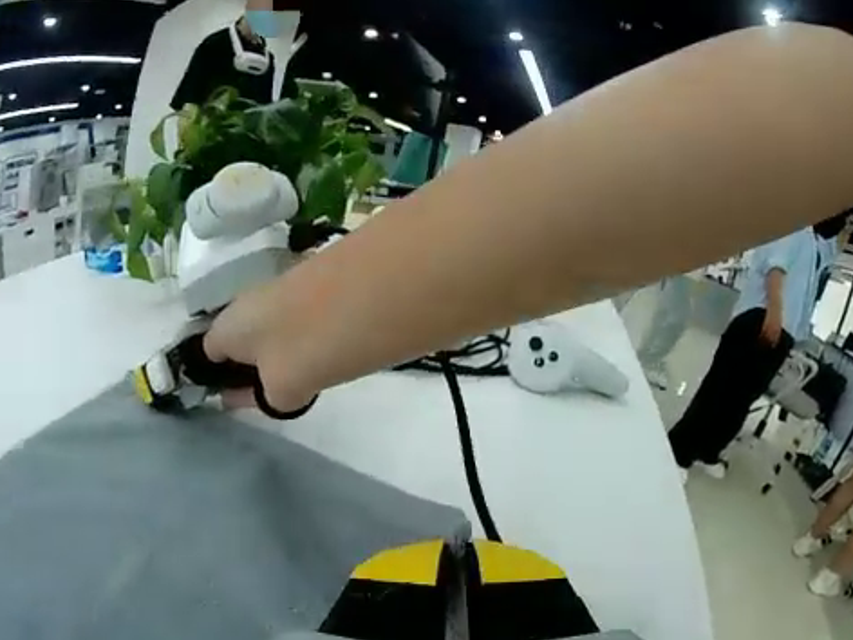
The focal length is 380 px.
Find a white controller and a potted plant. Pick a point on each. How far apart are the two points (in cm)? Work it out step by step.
White controller: pixel (548, 360), depth ~ 37.6 cm
Potted plant: pixel (311, 136), depth ~ 36.7 cm
Offset across the image ~ 37.8 cm
Depth offset = 37.6 - 36.7 = 0.9 cm
Total distance = sqrt(offset across the image**2 + depth offset**2) = sqrt(37.8**2 + 0.9**2) = 37.8 cm
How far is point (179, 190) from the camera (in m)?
0.31
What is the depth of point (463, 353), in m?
0.41
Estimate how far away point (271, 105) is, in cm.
32.0
